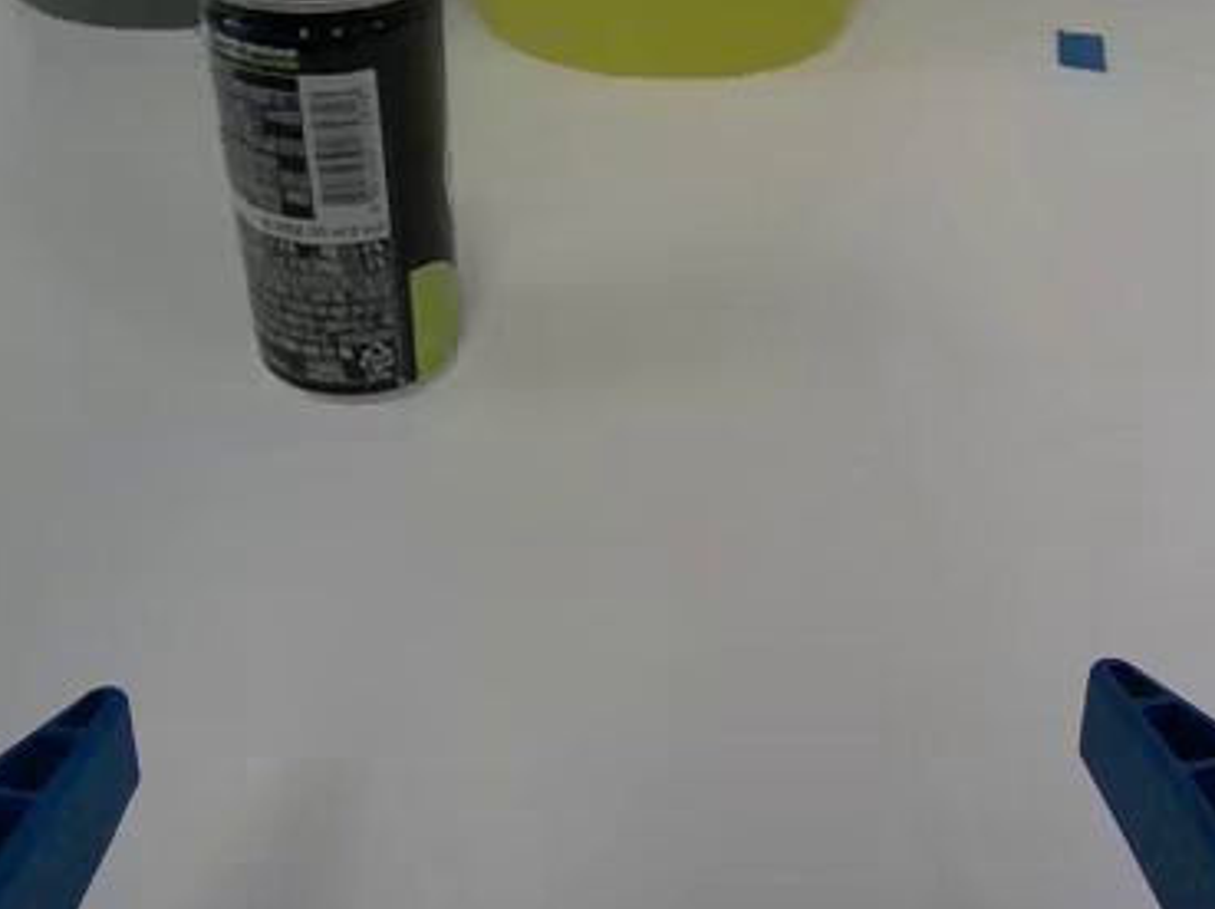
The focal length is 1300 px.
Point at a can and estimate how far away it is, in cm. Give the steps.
Location: (327, 156)
Opposite edges: (227, 164), (447, 151)
Size in pixels = √((447 - 227)² + (164 - 151)²) = 220 px
Real size ≈ 4.9 cm
Distance = focal length × real size / size in pixels = 1300 × 4.9 / 220 = 29.0 cm
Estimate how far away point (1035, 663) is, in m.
0.256
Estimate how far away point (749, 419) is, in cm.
31.7
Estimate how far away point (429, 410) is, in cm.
31.7
